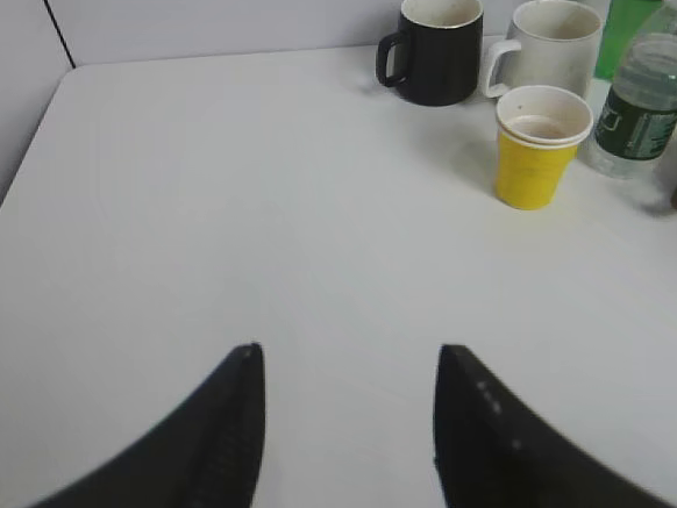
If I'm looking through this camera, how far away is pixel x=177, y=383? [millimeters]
387 mm
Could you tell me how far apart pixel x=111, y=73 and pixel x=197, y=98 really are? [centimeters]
12.0 cm
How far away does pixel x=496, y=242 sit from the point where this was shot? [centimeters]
46.4 cm
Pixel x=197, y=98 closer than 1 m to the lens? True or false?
true
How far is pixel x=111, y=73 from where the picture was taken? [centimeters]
65.1 cm
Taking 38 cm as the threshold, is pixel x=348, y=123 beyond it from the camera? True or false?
true
